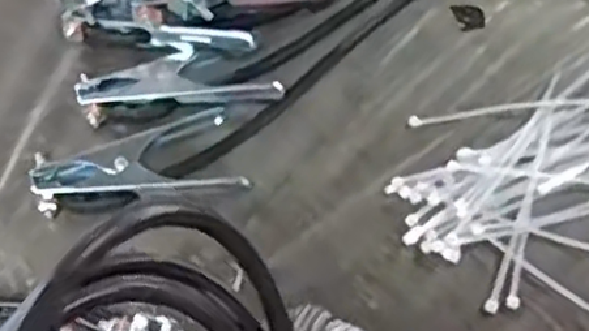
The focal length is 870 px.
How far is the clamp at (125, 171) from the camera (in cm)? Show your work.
Edges: (38, 209), (248, 179)
True size ≈ 13.8 cm
Size in the image = √((248 − 38)² + (209 − 179)²) = 212 px
Depth = focal length × true size / size in the image = 870 × 13.8 / 212 = 56.6 cm
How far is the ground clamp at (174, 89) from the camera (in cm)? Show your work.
Edges: (81, 110), (278, 81)
True size ≈ 13.8 cm
Size in the image = √((278 − 81)² + (110 − 81)²) = 199 px
Depth = focal length × true size / size in the image = 870 × 13.8 / 199 = 60.3 cm
